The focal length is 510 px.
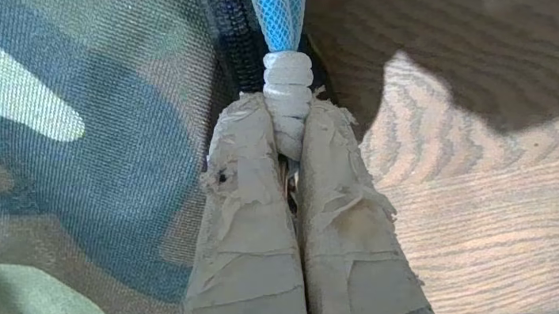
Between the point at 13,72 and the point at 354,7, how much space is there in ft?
0.719

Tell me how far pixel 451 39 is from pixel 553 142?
100mm

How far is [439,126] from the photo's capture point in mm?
344

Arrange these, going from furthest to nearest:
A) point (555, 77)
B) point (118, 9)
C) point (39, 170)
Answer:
point (555, 77) > point (39, 170) > point (118, 9)

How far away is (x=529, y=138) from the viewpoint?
34.2 centimetres

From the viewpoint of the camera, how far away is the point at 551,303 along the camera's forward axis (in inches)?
16.24

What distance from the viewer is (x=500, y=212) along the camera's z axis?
1.227 feet

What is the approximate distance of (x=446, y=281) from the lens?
0.413 meters

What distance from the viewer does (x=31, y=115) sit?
0.469ft

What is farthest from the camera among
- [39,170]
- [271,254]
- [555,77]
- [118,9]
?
[555,77]

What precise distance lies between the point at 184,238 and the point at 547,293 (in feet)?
1.151

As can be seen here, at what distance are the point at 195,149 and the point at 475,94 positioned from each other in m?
0.242

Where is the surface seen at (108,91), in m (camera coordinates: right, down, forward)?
(-0.047, -0.018, 0.135)

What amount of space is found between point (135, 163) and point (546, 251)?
13.57 inches

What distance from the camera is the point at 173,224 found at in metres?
0.157

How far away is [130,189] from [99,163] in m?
0.012

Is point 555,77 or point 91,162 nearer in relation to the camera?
point 91,162

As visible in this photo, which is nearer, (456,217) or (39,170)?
(39,170)

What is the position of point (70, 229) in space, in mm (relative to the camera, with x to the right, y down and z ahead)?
(-72, 25, 170)

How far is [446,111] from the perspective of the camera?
337 mm

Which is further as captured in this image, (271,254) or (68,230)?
(68,230)

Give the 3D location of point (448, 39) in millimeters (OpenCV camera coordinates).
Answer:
(101, -71, 313)

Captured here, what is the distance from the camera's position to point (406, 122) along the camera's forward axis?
1.129 feet
